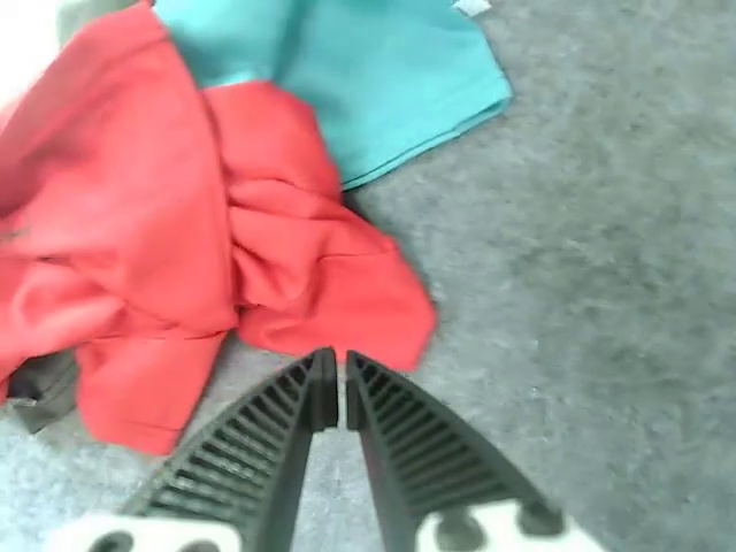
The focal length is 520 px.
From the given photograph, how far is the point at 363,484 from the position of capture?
28.3cm

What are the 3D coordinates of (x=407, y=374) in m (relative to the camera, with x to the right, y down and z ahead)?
(0.023, 0.054, 0.287)

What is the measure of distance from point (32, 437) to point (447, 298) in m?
0.25

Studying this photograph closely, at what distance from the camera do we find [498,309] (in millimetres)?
284

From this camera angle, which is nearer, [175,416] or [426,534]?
[426,534]

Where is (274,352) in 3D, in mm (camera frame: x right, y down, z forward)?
(-52, 43, 294)

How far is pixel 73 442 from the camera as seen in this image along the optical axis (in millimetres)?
301

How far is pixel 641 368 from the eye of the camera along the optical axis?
276 mm

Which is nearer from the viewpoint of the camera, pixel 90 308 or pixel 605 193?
pixel 90 308

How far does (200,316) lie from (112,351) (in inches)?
1.89

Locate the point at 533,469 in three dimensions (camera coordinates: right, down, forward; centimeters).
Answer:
(8.9, 10.2, 27.7)

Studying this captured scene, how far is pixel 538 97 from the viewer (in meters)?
0.29

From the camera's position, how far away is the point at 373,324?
274mm

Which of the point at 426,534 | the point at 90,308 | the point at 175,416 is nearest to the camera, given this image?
the point at 426,534

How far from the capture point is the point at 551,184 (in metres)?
0.29

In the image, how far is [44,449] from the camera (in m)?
0.30

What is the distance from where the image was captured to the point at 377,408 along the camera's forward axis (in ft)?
0.37

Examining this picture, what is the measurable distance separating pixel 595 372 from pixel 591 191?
3.85 inches

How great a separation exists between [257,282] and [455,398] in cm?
12.4

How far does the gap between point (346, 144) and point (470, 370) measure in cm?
14.4

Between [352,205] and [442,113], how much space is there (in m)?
0.07

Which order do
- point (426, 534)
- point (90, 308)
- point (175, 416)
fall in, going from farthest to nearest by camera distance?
point (175, 416) → point (90, 308) → point (426, 534)

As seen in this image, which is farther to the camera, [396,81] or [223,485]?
[396,81]
